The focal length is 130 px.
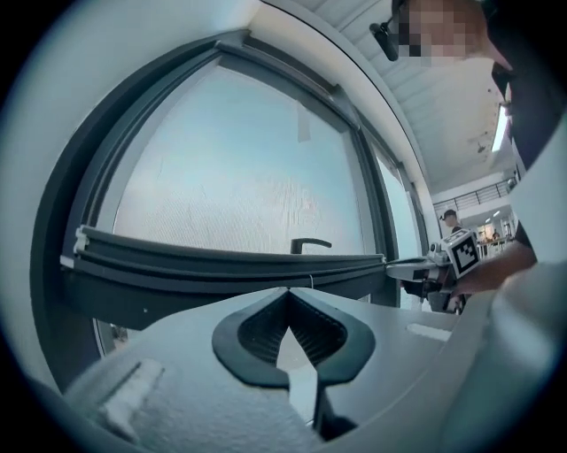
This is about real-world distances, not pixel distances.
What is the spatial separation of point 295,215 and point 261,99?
471 millimetres

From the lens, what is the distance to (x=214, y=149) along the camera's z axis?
27.7cm

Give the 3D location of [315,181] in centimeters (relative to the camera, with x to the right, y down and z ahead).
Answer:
(10.3, -13.8, 44.0)

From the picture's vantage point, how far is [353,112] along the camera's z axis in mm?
678

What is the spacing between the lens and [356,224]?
52.3cm

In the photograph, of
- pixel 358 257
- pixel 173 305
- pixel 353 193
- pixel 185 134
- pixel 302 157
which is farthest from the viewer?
pixel 353 193

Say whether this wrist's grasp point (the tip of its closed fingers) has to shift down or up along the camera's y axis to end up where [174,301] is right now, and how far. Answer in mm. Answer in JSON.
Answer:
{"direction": "down", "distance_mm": 49}

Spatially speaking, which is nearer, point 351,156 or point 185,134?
point 185,134

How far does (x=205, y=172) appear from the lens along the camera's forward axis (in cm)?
25.6

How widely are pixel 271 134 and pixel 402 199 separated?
1667 mm

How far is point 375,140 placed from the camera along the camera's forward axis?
52.29 inches

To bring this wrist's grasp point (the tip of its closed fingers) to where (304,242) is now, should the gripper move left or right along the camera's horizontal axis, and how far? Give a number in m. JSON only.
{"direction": "right", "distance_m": 0.038}

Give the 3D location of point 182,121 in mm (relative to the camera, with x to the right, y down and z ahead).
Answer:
(-263, -256, 240)

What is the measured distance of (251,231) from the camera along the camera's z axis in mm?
285

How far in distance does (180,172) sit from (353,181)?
0.668 meters

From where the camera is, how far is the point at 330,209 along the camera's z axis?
1.475ft

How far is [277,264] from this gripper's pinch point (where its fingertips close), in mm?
104

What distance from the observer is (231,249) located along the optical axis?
0.254m

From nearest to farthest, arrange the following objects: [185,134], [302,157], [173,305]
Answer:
[173,305] < [185,134] < [302,157]

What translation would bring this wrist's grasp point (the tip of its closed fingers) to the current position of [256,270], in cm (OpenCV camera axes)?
(-5.1, 1.9, 8.0)

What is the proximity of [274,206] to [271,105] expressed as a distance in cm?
42.5

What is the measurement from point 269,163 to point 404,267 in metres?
0.400

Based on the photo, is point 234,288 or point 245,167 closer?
point 234,288

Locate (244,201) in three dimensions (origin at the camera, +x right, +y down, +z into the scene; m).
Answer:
(-0.093, -0.047, 0.291)

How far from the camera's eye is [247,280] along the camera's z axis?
180 mm

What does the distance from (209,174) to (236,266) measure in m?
0.211
